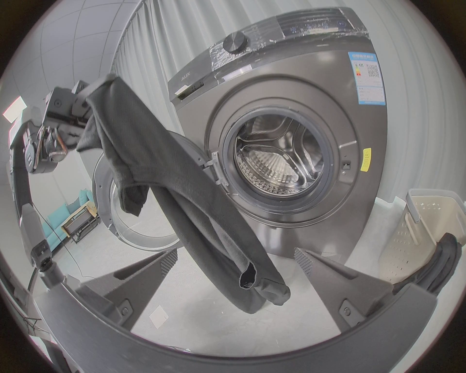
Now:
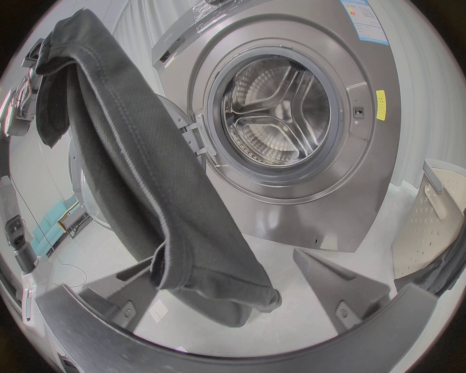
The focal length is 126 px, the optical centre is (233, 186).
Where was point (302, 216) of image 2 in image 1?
[298, 236]
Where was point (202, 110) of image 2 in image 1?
[218, 149]
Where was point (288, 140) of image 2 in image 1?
[288, 166]
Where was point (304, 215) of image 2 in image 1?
[300, 236]
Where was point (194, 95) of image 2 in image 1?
[210, 135]
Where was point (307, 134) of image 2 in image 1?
[305, 162]
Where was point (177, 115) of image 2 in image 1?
[197, 154]
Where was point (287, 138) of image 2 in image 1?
[288, 165]
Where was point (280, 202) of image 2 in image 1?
[281, 225]
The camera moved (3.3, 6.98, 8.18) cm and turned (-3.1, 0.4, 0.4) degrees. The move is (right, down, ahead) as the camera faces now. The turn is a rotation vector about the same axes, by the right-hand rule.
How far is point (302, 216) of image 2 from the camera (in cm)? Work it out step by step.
In image 1: (298, 236)
Lens distortion: too large to triangulate
Estimated depth ≈ 33.6 cm
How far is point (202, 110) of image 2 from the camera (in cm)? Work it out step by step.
In image 1: (218, 149)
Lens distortion: too large to triangulate
Estimated depth ≈ 31.8 cm
